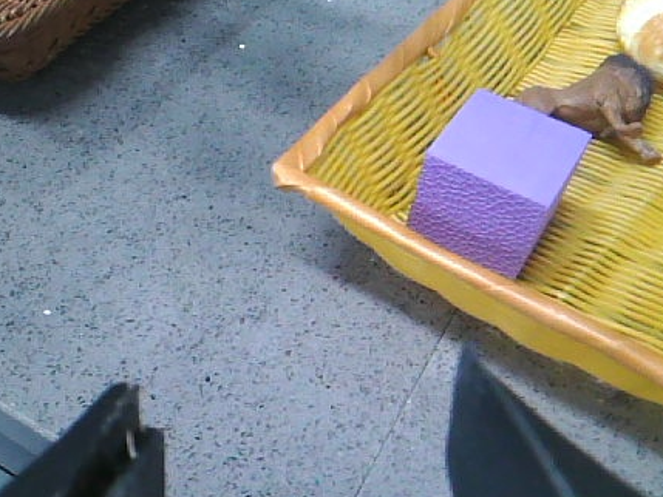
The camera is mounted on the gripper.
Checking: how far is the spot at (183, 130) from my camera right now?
18.4 in
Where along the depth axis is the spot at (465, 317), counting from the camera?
15.1 in
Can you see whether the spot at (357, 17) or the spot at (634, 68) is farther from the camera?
the spot at (357, 17)
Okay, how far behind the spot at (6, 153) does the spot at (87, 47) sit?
2.7 in
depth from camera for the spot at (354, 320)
15.0 in
